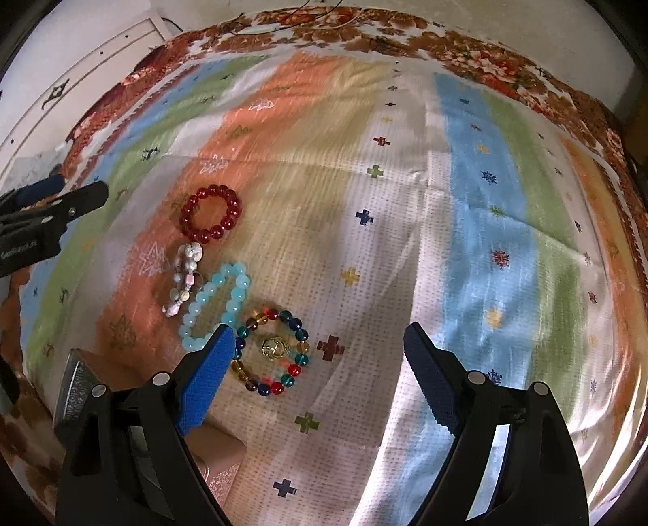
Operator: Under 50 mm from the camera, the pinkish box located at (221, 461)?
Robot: Nope
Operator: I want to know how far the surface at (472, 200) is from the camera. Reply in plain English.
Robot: 224 mm or so.
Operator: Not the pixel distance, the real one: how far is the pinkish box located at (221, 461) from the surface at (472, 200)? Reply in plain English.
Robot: Close to 309 mm.
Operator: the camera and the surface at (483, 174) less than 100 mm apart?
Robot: Nope
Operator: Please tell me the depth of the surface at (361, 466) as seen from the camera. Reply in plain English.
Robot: About 127 mm.
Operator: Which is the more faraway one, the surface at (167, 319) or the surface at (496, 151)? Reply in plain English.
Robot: The surface at (496, 151).
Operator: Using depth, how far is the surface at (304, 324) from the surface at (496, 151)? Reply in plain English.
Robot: About 344 mm apart.
